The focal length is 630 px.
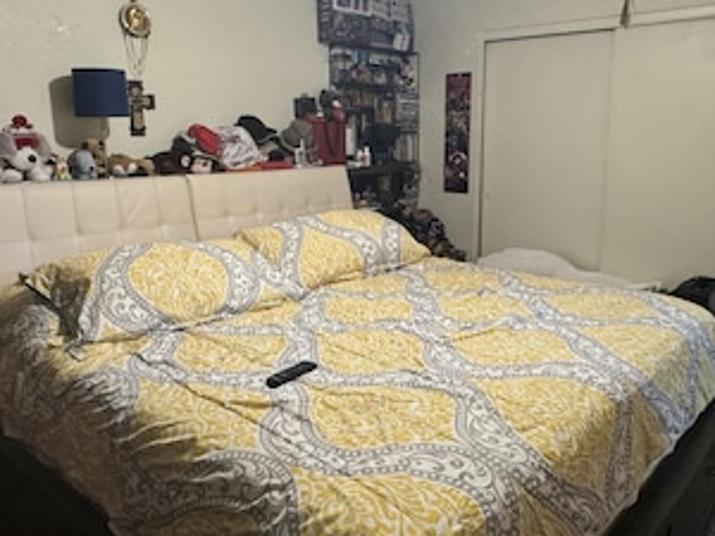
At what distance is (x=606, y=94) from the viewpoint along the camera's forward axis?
140 inches

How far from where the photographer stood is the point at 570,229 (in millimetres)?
3822

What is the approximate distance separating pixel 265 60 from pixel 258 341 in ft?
6.78

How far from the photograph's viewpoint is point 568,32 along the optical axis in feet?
11.8

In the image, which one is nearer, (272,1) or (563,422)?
(563,422)

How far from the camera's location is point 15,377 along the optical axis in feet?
6.79

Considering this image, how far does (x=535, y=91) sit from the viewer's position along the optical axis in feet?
12.5

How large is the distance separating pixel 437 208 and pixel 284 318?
2346 millimetres

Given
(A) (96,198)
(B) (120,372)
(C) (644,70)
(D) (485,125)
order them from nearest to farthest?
(B) (120,372)
(A) (96,198)
(C) (644,70)
(D) (485,125)

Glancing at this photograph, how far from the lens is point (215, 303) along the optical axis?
2.28 meters

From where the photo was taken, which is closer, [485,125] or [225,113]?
[225,113]

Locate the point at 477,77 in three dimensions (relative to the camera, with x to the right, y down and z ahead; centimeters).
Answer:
(79, -125, 402)

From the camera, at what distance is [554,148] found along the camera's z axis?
3.81 meters

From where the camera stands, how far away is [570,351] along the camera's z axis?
1887 mm

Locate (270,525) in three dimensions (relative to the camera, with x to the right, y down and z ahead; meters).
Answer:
(-0.16, 0.47, 1.17)

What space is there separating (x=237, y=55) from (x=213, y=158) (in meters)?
0.65

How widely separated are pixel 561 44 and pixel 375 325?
7.94ft

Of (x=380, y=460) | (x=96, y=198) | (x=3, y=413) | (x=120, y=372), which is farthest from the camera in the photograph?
(x=96, y=198)

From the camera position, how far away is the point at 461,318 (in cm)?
228

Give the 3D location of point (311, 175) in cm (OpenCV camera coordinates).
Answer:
(-25, -52, 347)

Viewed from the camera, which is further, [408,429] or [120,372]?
[120,372]

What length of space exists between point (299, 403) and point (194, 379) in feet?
1.12

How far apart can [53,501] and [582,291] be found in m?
2.05
